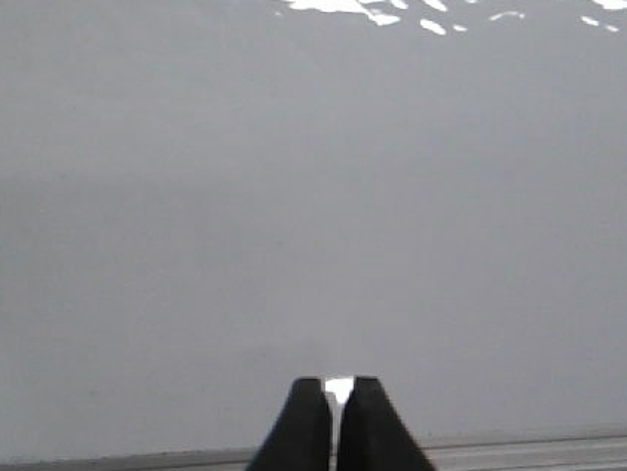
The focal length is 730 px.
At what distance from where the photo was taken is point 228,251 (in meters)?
0.166

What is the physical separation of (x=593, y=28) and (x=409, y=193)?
6.4cm

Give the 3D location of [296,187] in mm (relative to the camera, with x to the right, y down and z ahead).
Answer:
(-4, -11, 170)

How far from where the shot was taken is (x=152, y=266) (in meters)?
0.164

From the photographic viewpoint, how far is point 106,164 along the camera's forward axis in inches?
6.56

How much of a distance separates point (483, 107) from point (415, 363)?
0.208ft

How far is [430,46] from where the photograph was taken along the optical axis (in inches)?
6.95

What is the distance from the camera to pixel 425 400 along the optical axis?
164 millimetres

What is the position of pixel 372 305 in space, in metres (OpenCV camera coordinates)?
(0.013, 0.016, 0.167)

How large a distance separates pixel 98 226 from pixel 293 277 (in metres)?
0.045

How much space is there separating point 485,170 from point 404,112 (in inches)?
0.93

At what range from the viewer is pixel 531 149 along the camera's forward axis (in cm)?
17.5

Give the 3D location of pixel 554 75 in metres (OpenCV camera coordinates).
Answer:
(0.059, -0.039, 0.178)

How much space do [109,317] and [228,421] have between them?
0.113 feet

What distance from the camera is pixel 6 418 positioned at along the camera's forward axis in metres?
0.157

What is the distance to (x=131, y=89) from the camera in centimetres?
16.9

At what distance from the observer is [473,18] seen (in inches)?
7.07
